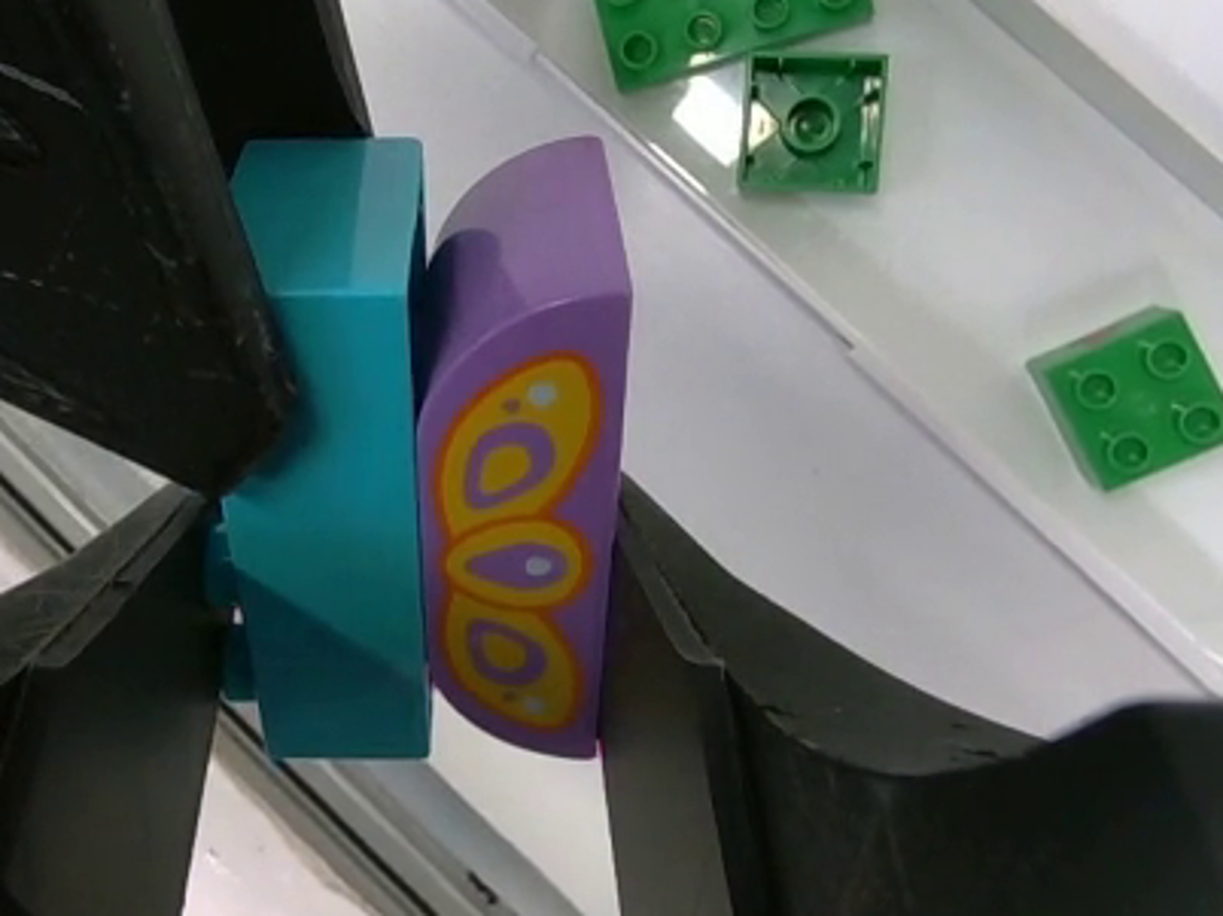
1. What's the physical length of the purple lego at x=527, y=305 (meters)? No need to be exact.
Approx. 0.06 meters.
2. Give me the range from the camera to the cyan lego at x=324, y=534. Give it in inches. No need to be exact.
Approx. 5 inches.
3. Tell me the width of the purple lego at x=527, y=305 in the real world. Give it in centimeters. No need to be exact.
Approx. 2 centimeters.
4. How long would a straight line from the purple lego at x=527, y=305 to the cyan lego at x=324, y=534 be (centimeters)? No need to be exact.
Approx. 3 centimeters.
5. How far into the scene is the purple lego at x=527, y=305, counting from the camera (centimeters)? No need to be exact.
Approx. 10 centimeters.
